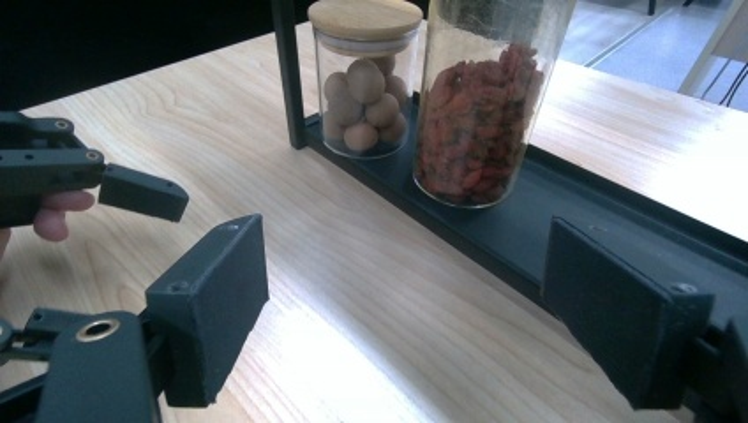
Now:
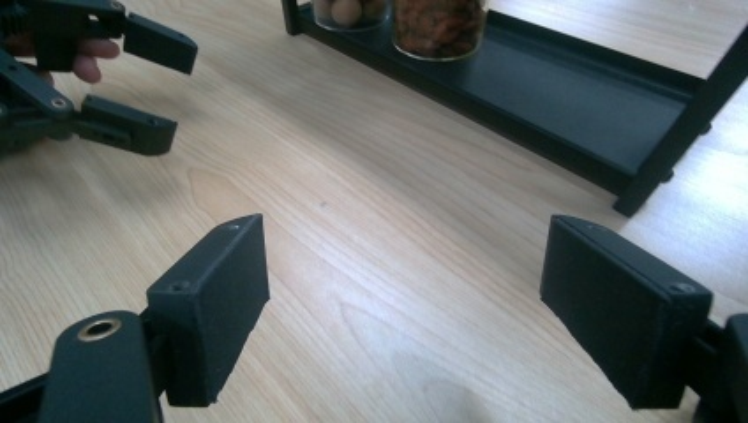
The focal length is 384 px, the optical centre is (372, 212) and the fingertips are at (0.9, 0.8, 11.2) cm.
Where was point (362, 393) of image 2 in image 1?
out of view
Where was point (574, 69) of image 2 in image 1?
[625, 225]
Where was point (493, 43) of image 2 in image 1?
[527, 182]
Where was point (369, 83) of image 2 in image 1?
[387, 225]
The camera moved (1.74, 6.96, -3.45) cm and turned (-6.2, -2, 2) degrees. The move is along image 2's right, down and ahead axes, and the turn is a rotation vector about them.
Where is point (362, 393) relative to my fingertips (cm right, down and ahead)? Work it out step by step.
Match in image 1: out of view, so can't triangulate
Depth ~ 12.7 cm
Right of the camera = (x - centre x) * depth / focal length = (362 - 372) * 12.7 / 384 = -0.3 cm
Down from the camera = (y - centre y) * depth / focal length = (393 - 212) * 12.7 / 384 = 6.0 cm
From the fingertips = (right, down, depth) - fingertips = (-0.3, 6.0, 12.7) - (0.9, 0.8, 11.2) = (-1.2, 5.2, 1.5) cm
Would closing now pinch that exact spot? no
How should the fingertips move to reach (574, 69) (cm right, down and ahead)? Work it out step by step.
Match in image 1: (625, 225)
Lens distortion: small
Corrected for the turn = (625, 225) rotated by (6.2, 2, -2) degrees = (645, 174)
Parallax in y = 174 - 69 = 105 px
Pixels from centre = 174 - 212 = -38 px
Depth = (focal length * move down - pixels from centre * move ahead) / parallax = (384 * 6.96 - (-38) * (-3.45)) / 105 = (2672.64 - 131.1) / 105 = 2541.54 / 105 = 24.2 cm
Right of the camera = (x - centre x) * depth / focal length = (574 - 372) * 24.2 / 384 = 12.7 cm
Down from the camera = (y - centre y) * depth / focal length = (69 - 212) * 24.2 / 384 = -9.0 cm
From the fingertips = (right, down, depth) - fingertips = (12.7, -9.0, 24.2) - (0.9, 0.8, 11.2) = (11.8, -9.8, 13.0) cm
Would closing now pinch that exact spot? no
